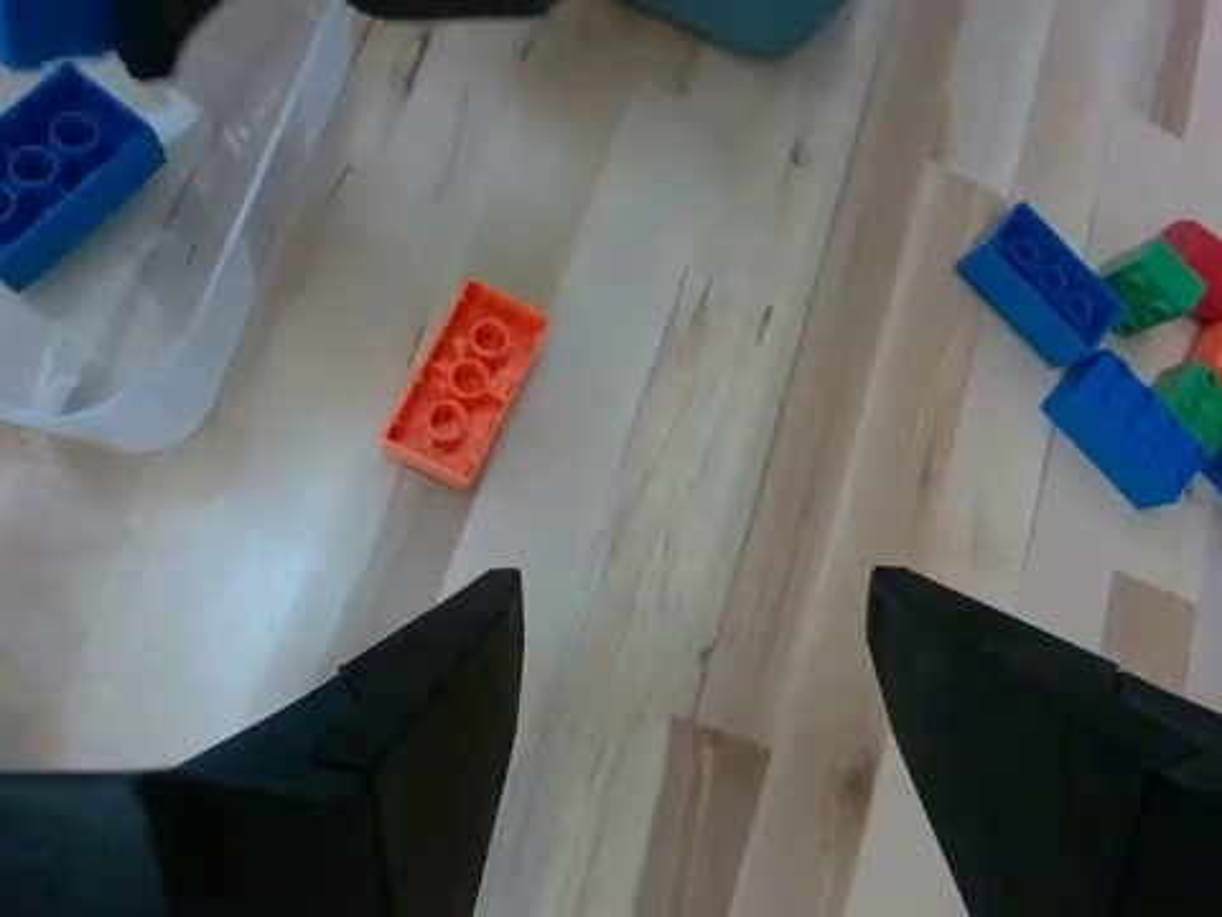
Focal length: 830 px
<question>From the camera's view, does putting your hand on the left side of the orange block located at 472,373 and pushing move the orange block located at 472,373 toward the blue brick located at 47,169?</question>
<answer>No</answer>
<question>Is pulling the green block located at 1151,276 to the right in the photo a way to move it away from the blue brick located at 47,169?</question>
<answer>Yes</answer>
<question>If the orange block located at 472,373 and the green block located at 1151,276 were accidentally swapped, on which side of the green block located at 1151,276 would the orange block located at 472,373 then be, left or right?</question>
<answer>Right</answer>
